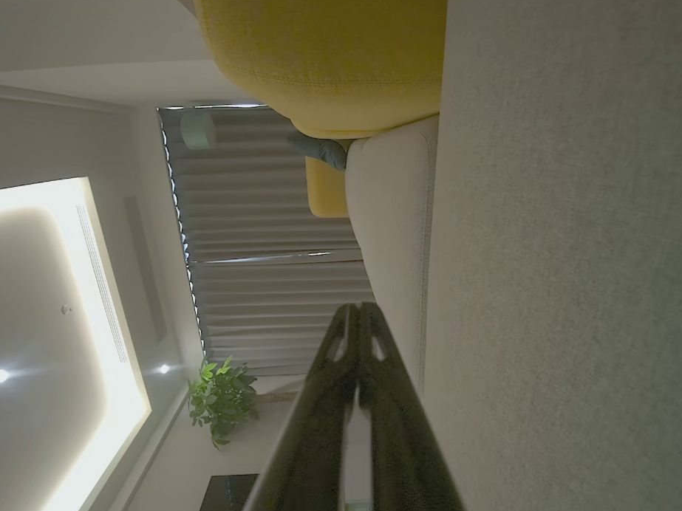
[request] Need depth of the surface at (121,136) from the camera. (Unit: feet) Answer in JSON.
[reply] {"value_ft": 11.3}
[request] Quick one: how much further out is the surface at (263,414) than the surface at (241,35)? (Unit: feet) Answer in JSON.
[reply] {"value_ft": 10.6}
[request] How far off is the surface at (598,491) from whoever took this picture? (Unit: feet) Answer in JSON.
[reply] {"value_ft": 0.5}
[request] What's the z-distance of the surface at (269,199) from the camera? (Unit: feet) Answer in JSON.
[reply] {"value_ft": 12.8}
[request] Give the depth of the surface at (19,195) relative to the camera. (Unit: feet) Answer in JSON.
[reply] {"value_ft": 7.3}
